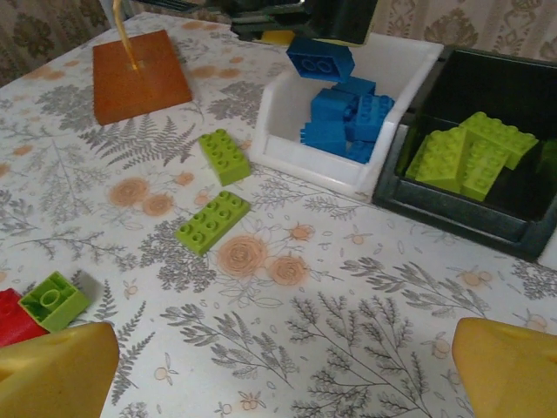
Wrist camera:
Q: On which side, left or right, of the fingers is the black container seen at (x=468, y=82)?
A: right
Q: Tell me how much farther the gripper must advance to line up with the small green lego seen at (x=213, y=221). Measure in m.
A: 0.192 m
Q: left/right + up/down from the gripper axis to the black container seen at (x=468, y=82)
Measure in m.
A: right: 0.187 m, up: 0.044 m
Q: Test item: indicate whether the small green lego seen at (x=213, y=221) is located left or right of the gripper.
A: left
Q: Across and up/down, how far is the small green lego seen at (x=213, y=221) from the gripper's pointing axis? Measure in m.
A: left: 0.058 m, down: 0.062 m
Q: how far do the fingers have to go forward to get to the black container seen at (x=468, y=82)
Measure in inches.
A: 11.2 in
